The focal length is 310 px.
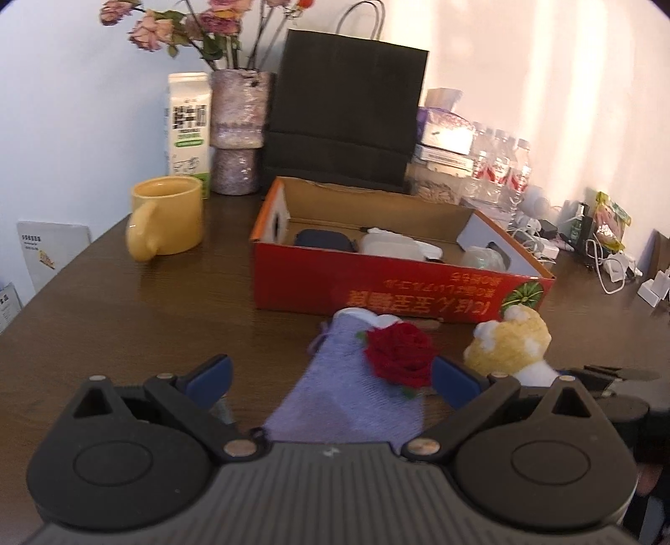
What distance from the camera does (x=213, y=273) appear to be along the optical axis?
13.06 inches

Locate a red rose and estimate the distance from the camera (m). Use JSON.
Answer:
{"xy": [400, 355], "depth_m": 0.206}

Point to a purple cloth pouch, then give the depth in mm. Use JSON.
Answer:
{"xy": [347, 398], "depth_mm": 208}

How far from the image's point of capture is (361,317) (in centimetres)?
28.3

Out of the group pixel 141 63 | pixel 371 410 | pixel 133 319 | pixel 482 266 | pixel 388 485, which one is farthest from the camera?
pixel 141 63

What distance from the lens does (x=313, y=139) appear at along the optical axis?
0.514m

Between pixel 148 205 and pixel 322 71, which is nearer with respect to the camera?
pixel 148 205

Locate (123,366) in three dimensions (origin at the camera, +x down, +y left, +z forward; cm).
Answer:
(6.9, 16.7, 20.3)

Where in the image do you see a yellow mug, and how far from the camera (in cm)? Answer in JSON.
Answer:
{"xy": [167, 215], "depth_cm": 32.1}

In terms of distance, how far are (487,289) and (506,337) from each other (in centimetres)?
8.7

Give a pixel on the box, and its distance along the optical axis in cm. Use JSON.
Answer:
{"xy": [376, 289], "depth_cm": 28.3}

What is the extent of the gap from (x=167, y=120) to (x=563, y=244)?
94.4 cm

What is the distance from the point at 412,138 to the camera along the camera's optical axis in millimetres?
499

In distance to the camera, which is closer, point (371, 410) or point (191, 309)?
point (371, 410)

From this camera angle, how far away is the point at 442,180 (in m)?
0.547

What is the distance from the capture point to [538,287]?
29.6 cm

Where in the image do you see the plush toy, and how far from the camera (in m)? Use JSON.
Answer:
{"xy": [509, 343], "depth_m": 0.211}

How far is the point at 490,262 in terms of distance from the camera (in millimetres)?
343

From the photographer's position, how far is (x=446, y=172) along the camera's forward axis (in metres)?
0.517

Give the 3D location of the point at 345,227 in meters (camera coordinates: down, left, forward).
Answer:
(-0.083, -0.021, 0.487)

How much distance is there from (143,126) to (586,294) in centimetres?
101.5

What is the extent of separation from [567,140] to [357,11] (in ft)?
1.966
